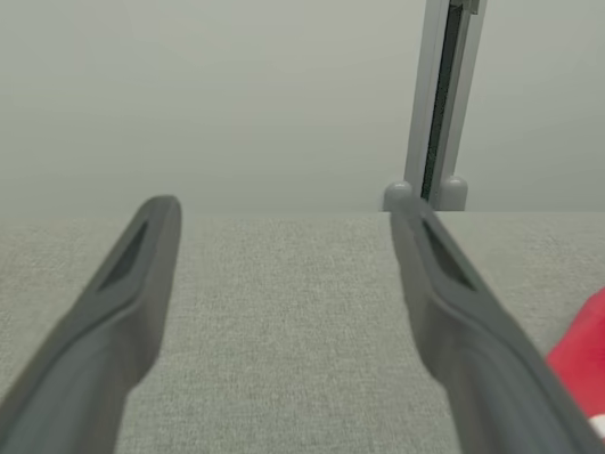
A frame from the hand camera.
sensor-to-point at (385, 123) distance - 74.5 cm
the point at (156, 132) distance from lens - 72.3 cm
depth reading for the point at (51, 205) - 74.4 cm
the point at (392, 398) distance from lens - 26.7 cm
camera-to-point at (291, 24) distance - 67.4 cm
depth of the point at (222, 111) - 71.7 cm
